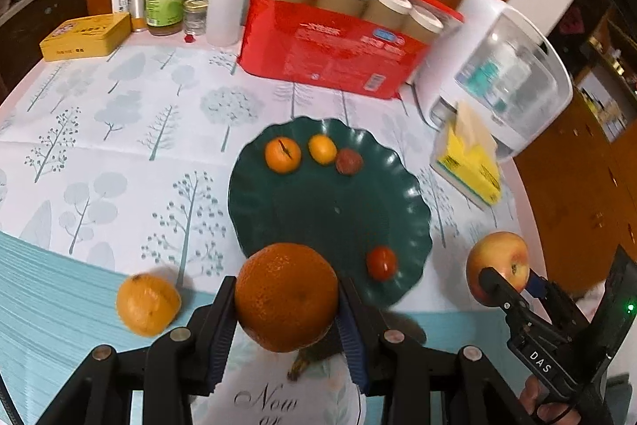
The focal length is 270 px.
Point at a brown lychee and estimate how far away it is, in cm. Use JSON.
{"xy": [347, 161], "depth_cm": 30.8}
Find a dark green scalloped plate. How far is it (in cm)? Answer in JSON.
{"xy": [329, 217], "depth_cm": 29.5}
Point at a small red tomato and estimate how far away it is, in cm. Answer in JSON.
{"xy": [381, 263], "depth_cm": 25.8}
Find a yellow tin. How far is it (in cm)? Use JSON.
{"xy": [87, 36], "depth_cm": 30.2}
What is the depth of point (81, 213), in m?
0.235
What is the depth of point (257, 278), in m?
0.100
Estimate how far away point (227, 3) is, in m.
0.333
